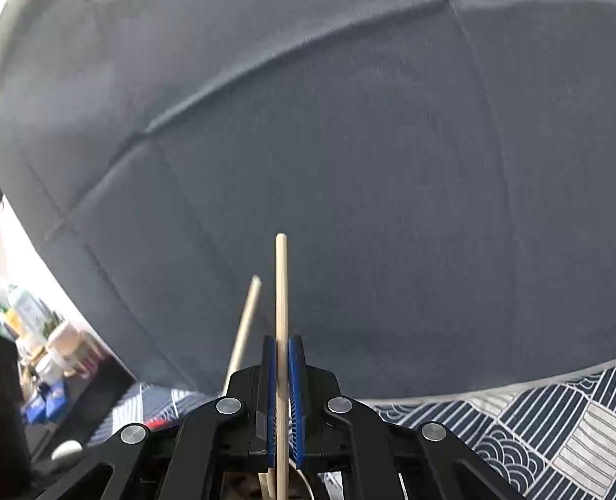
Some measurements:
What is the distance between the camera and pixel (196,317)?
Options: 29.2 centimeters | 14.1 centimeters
29.2 centimeters
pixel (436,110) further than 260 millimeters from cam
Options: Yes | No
No
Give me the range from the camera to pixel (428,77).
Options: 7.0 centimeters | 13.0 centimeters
13.0 centimeters
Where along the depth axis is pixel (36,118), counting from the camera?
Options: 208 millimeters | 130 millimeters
208 millimeters
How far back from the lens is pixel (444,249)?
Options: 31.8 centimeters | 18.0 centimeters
18.0 centimeters
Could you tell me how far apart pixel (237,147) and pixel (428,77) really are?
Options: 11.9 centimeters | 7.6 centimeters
11.9 centimeters
